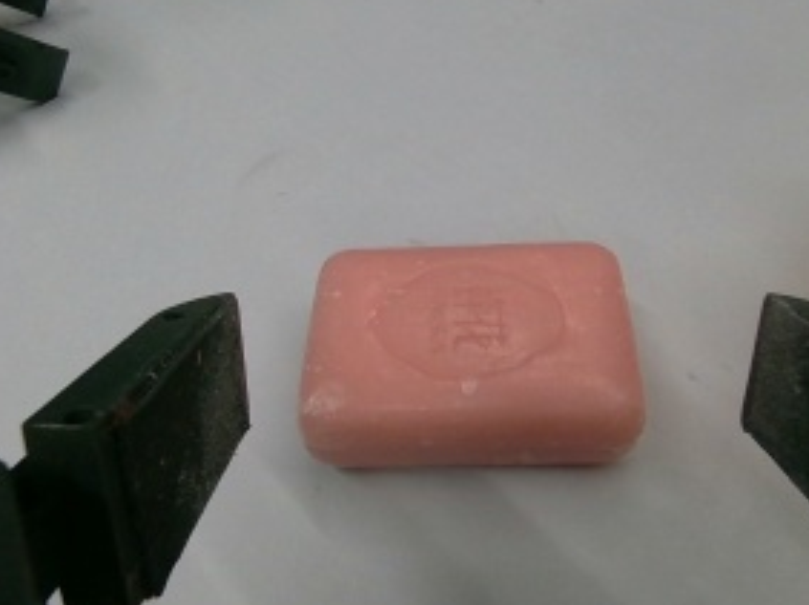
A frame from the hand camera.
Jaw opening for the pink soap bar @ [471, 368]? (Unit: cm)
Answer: My estimate is 5.2 cm.
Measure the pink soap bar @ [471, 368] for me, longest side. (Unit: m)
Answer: That's around 0.073 m.
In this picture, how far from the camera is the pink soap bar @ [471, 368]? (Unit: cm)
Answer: 13.6 cm, roughly.
